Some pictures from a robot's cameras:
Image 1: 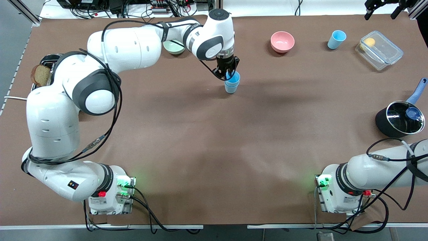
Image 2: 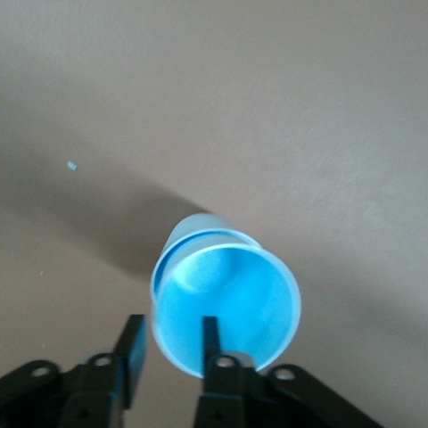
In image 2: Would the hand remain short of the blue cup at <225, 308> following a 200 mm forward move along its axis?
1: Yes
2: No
2: No

